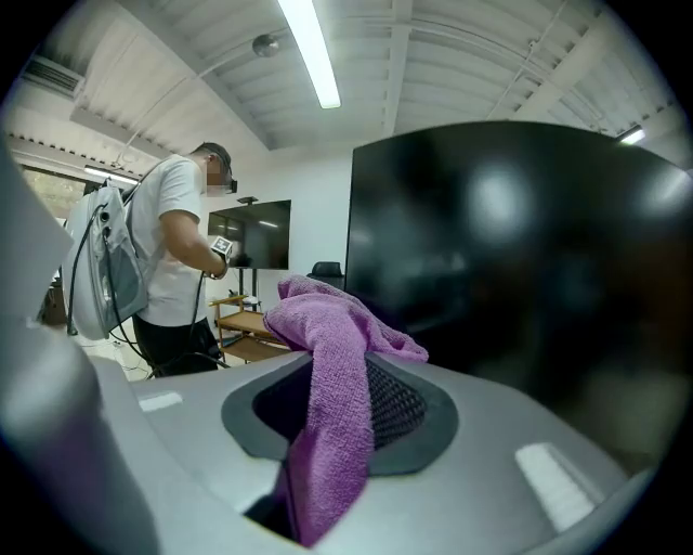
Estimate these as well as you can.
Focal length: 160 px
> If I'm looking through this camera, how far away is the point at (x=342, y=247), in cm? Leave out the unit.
171.4
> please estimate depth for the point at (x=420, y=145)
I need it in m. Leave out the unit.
0.099
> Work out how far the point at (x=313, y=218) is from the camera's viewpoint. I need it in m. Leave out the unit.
1.736
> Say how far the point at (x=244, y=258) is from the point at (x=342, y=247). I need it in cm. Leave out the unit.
103.7
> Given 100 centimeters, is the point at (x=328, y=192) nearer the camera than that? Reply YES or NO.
NO
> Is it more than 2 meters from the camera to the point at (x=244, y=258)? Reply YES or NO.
NO
